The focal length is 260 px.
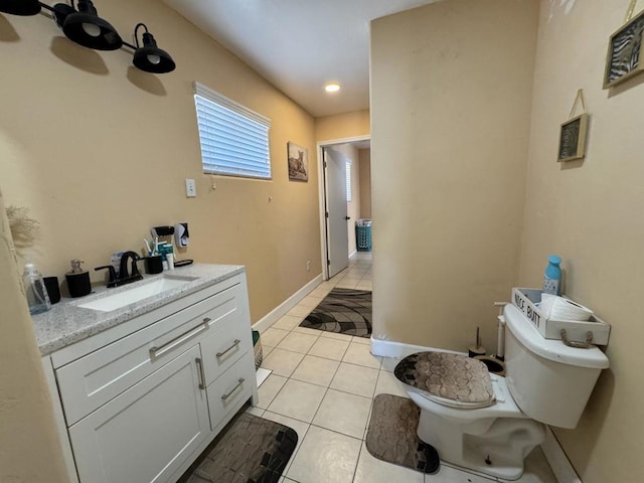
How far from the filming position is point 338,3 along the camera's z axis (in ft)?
5.17

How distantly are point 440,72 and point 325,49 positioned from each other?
0.93 meters

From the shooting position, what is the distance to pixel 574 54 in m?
1.12

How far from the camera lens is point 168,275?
1425 millimetres

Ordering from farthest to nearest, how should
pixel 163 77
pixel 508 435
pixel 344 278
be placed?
pixel 344 278
pixel 163 77
pixel 508 435

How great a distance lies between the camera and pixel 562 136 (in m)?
1.16

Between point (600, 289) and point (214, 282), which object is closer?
point (600, 289)

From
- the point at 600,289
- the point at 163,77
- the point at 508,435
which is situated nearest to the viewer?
the point at 600,289

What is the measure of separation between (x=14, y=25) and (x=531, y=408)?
245cm

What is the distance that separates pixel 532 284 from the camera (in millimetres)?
1467

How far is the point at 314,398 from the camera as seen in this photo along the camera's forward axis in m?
1.66

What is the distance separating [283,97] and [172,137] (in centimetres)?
157

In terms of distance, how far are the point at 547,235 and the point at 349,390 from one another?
1445mm

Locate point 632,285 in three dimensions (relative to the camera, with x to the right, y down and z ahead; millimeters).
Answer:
(963, 136, 814)

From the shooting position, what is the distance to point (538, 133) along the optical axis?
1.43 m

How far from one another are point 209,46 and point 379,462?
2.72 metres

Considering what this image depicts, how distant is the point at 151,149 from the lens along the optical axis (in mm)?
1489

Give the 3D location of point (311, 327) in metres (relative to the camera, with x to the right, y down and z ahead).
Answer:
(-0.10, 0.85, 2.58)

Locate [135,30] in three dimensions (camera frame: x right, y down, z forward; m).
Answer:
(-0.96, -1.08, 1.34)

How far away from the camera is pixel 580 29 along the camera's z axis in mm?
1080

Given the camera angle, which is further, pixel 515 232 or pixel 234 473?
pixel 515 232

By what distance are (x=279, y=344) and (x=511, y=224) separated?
1966mm

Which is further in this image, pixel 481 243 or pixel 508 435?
pixel 481 243
